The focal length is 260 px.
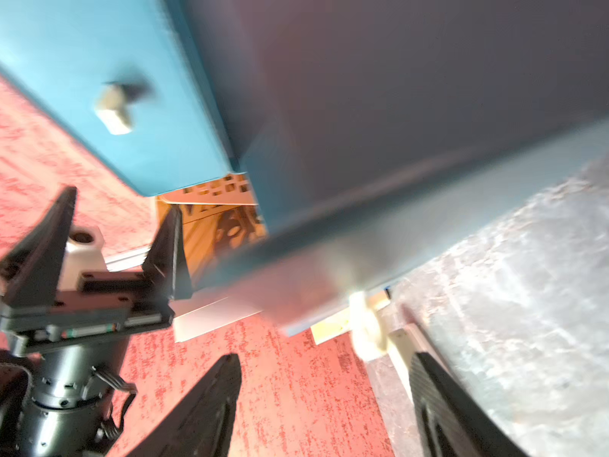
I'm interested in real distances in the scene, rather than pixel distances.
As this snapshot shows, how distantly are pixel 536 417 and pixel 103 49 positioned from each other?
0.314 metres

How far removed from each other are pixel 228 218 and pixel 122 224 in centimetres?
36.6

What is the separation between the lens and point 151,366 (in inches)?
26.57

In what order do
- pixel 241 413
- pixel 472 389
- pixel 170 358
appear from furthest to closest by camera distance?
pixel 170 358, pixel 241 413, pixel 472 389

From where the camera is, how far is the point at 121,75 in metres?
0.135

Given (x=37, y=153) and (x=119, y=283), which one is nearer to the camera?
(x=119, y=283)

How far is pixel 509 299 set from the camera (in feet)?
0.511

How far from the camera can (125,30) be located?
119 millimetres

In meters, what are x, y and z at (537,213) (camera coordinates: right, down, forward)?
(0.122, -0.008, 0.126)

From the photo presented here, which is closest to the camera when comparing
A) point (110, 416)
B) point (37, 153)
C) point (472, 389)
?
point (472, 389)

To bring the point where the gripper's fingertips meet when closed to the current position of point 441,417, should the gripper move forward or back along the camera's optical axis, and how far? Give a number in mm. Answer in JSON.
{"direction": "back", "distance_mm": 26}

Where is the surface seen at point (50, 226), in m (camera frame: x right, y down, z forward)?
(-0.174, -0.001, 0.187)

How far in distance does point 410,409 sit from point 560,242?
1.214ft

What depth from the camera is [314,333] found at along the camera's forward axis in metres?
0.567

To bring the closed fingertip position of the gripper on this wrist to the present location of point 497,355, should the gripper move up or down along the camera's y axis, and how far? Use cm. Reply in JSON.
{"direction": "down", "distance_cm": 3.8}

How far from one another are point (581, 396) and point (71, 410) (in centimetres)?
35.3

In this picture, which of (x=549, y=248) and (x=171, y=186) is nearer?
(x=549, y=248)

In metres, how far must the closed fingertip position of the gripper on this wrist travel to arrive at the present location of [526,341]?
0.145

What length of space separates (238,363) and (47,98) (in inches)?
6.10

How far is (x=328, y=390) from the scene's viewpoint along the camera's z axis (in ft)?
2.125

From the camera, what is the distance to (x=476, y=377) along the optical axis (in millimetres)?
209

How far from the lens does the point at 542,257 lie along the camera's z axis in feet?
0.421

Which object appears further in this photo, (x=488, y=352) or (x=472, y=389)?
(x=472, y=389)

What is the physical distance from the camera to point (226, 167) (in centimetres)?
22.5

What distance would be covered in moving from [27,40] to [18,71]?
0.057 ft

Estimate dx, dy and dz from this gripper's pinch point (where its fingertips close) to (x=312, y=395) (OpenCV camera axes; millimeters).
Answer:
(16, 338, 549)

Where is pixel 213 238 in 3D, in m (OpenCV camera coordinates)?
(-0.141, 0.014, 0.412)
